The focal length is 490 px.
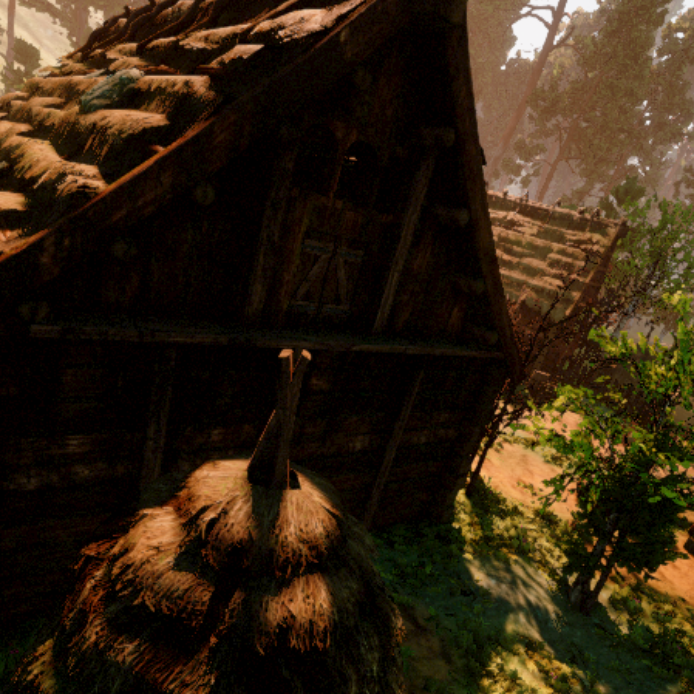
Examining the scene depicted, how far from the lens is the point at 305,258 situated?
640 cm

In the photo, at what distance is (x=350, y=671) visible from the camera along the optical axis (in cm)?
278

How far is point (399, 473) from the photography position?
28.6ft

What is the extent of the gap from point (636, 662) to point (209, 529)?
8.49m

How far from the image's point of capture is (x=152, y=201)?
4.52m

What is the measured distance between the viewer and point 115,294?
513cm

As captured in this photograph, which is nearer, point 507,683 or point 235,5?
point 507,683

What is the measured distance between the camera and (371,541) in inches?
140

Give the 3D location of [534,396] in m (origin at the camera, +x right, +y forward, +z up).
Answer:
(7.50, 19.92, -2.10)

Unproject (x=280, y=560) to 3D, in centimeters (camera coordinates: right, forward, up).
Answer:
(-40, 279, -127)

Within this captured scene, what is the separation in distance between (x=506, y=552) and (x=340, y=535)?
7.64 metres

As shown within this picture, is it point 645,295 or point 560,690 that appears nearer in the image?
point 560,690

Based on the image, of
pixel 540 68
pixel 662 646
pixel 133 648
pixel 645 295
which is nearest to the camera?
pixel 133 648

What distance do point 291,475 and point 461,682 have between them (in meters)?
4.68

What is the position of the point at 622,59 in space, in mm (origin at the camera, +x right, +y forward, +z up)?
(25235, 49563, 25970)

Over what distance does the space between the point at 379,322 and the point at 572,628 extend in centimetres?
639

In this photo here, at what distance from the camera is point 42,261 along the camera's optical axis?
4.17 metres

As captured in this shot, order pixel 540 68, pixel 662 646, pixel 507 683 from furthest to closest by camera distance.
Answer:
pixel 540 68, pixel 662 646, pixel 507 683

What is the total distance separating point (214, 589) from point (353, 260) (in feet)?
16.1

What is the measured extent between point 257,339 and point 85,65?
862 centimetres

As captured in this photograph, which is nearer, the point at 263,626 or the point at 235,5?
the point at 263,626

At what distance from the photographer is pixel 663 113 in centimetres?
5700

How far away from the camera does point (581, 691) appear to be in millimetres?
6709
